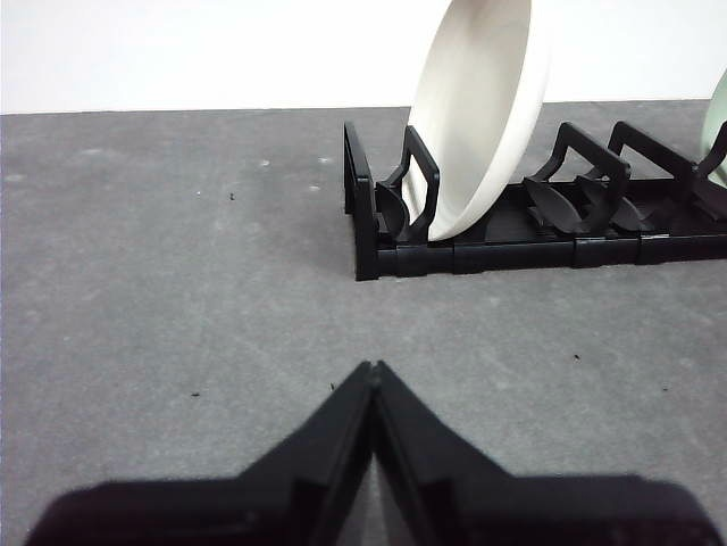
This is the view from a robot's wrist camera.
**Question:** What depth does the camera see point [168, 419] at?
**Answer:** I'd estimate 262 millimeters.

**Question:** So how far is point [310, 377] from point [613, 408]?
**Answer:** Just about 163 millimeters.

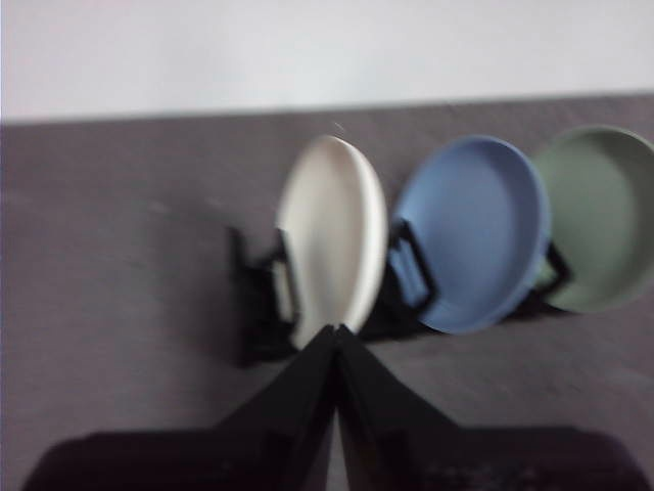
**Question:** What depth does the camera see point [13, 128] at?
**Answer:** I'd estimate 648 millimeters.

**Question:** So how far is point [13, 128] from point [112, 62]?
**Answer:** Just about 173 millimeters.

